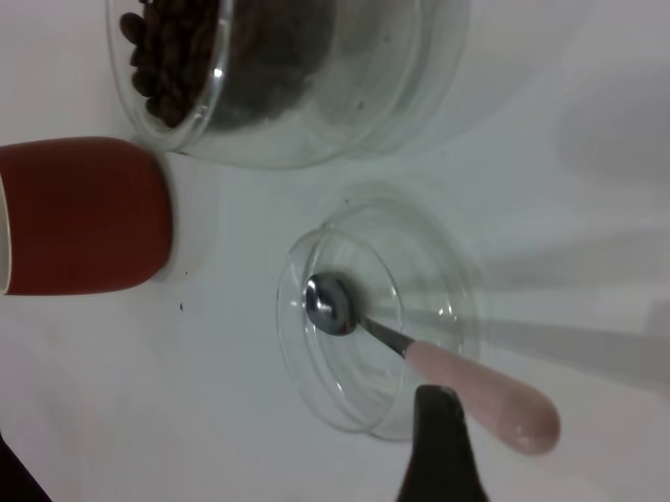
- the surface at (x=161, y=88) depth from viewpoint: 8 inches.
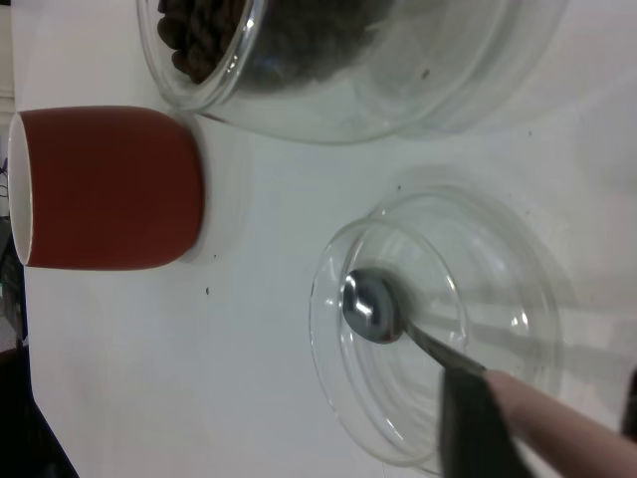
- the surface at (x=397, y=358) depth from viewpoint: 9 inches.
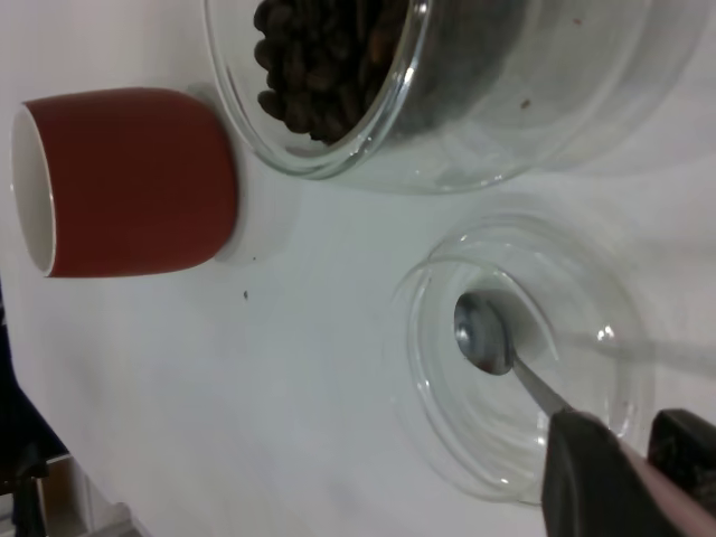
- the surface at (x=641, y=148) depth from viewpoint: 7 inches.
